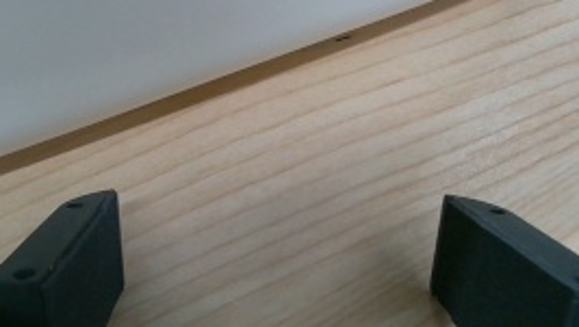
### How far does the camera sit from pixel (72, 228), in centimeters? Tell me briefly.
7.5 cm or so.

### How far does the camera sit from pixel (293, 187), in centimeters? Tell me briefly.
12.0 cm or so.

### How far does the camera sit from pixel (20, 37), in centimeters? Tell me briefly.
8.2 cm or so.

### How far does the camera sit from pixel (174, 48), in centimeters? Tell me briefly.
10.6 cm or so.

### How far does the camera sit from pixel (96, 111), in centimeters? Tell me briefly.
10.8 cm or so.

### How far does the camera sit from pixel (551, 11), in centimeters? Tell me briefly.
16.9 cm or so.

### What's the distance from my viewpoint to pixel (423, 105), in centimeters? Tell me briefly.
Around 14.0 cm.

